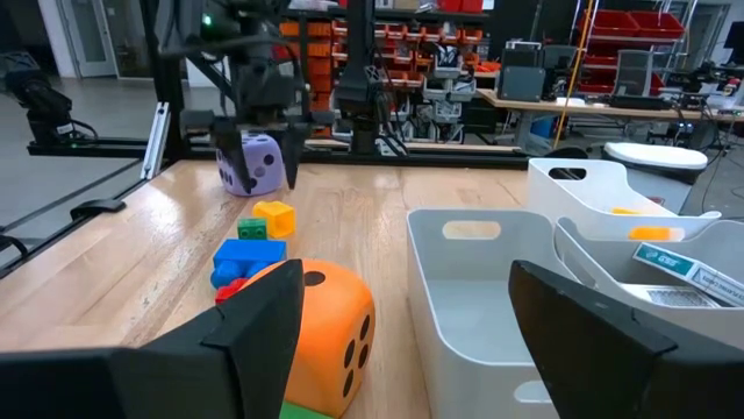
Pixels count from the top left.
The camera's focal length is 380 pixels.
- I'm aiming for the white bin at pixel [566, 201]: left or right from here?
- right
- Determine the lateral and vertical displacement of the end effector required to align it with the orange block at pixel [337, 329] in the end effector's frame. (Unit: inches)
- left: 1.3 inches / down: 3.3 inches
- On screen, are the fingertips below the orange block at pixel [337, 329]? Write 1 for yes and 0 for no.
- 0
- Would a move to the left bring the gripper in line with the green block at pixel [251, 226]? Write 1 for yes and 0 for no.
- 1
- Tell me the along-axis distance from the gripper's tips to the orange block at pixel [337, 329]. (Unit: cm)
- 8.4 centimeters
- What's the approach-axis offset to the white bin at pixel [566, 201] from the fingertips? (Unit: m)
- 0.300 meters
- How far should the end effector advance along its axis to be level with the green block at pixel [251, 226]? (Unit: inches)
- 11.3 inches
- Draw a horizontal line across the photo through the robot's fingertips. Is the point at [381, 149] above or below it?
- above
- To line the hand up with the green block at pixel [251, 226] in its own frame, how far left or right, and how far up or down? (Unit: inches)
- left: 5.8 inches / down: 4.1 inches
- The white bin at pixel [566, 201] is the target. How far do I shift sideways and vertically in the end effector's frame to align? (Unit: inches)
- right: 8.1 inches / down: 3.2 inches
